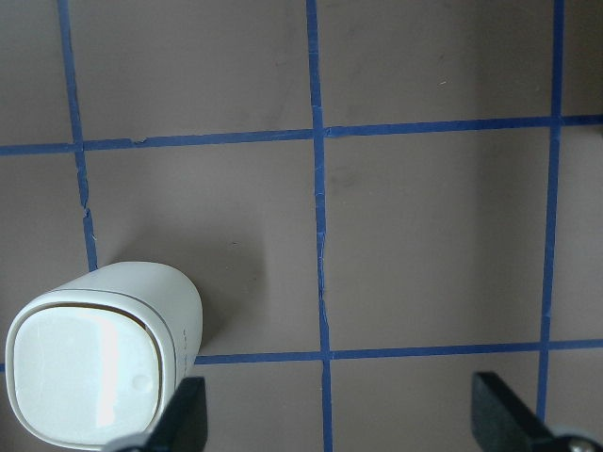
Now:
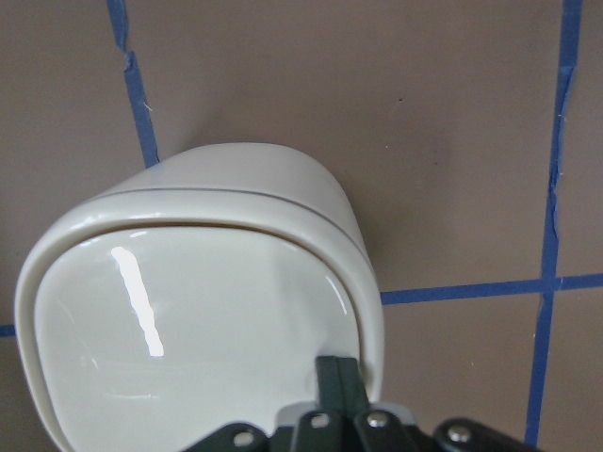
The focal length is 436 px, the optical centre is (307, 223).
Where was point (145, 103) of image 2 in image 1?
[93, 235]
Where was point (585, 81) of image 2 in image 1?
[331, 240]
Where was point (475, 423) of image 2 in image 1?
on the gripper
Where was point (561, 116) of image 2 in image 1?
[321, 257]
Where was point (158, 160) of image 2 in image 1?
[97, 268]
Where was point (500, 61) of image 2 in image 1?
[285, 227]
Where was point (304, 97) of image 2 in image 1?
[181, 238]
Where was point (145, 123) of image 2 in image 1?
[91, 246]
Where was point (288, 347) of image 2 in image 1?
[127, 364]
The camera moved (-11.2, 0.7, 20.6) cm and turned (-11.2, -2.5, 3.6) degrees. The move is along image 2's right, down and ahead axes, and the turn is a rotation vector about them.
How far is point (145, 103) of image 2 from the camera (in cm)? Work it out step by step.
Match in image 1: (93, 235)
Lens distortion: small
With the camera's turn undone = (93, 235) rotated by (11.2, 2.5, -3.6) degrees = (113, 163)
Shift in y = 163 − 103 = 60 px
Pixels from centre = 163 − 223 = -60 px
Depth = (focal length × move down − pixels from centre × move ahead) ÷ shift = (436 × 0.7 − (-60) × 20.6) ÷ 60 = (305.2 − (-1236)) ÷ 60 = 1541.2 ÷ 60 = 25.7 cm
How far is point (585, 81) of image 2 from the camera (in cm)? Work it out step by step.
Match in image 1: (331, 240)
Lens distortion: small
With the camera's turn undone = (331, 240) rotated by (11.2, 2.5, -3.6) degrees = (349, 152)
Shift in x = 349 − 585 = -236 px
Pixels from centre = 349 − 307 = 42 px
Depth = (focal length × move right − pixels from centre × move ahead) ÷ shift = (436 × (-11.2) − 42 × 20.6) ÷ (-236) = (-4883.2 − 865.2) ÷ (-236) = -5748.4 ÷ (-236) = 24.4 cm
